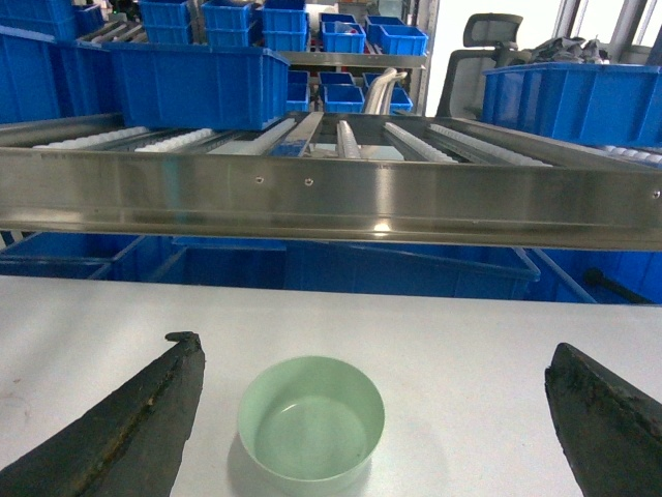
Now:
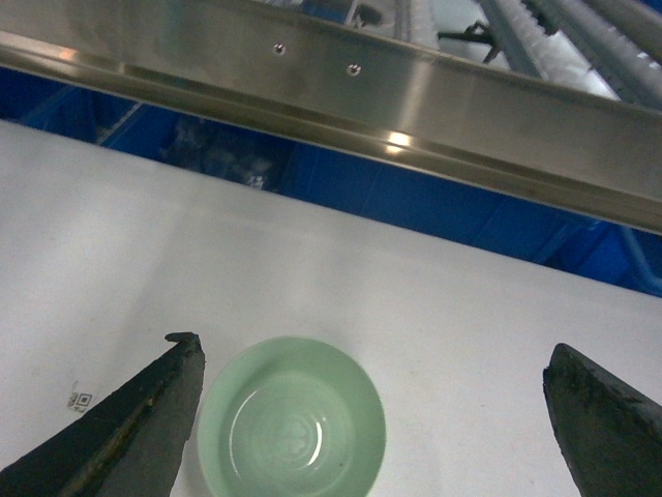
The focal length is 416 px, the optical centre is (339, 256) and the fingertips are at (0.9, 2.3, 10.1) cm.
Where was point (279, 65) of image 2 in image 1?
[262, 190]
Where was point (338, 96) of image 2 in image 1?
[308, 201]
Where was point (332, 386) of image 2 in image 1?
[340, 401]
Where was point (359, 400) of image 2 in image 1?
[362, 399]
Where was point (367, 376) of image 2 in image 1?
[369, 379]
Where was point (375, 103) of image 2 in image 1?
[337, 199]
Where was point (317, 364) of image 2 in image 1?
[324, 382]
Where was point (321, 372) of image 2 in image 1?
[329, 389]
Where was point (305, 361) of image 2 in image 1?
[315, 384]
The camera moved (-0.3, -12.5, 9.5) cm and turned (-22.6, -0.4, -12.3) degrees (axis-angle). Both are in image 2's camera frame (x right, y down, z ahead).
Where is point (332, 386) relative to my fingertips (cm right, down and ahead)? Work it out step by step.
Same point in image 1: (340, 401)
Lens distortion: small
Corrected for the turn = (340, 401) rotated by (22.6, 0.4, 12.3) degrees = (331, 230)
Shift in y = 230 - 386 = -156 px
Pixels from centre = 230 - 256 = -26 px
Depth = (focal length · move down - pixels from centre · move ahead) / shift = (416 · (-12.5) - (-26) · 9.5) / (-156) = (-5200 - (-247)) / (-156) = -4953 / (-156) = 31.8 cm
Right of the camera = (x - centre x) · depth / focal length = (332 - 339) · 31.8 / 416 = -0.5 cm
Down from the camera = (y - centre y) · depth / focal length = (386 - 256) · 31.8 / 416 = 9.9 cm
Offset = (right, down, depth) - fingertips = (-0.5, 9.9, 31.8) - (0.9, 2.3, 10.1) = (-1.4, 7.6, 21.7) cm
Would the fingertips close on that exact spot? no
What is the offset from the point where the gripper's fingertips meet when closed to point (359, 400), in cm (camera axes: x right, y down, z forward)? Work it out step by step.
Same point in image 1: (362, 399)
Lens distortion: small
Corrected for the turn = (362, 399) rotated by (22.6, 0.4, 12.3) degrees = (351, 233)
Shift in y = 233 - 400 = -167 px
Pixels from centre = 233 - 256 = -23 px
Depth = (focal length · move down - pixels from centre · move ahead) / shift = (416 · (-12.5) - (-23) · 9.5) / (-167) = (-5200 - (-218.5)) / (-167) = -4981.5 / (-167) = 29.8 cm
Right of the camera = (x - centre x) · depth / focal length = (359 - 339) · 29.8 / 416 = 1.4 cm
Down from the camera = (y - centre y) · depth / focal length = (400 - 256) · 29.8 / 416 = 10.3 cm
Offset = (right, down, depth) - fingertips = (1.4, 10.3, 29.8) - (0.9, 2.3, 10.1) = (0.5, 8.0, 19.7) cm
Would the fingertips close on that exact spot? no
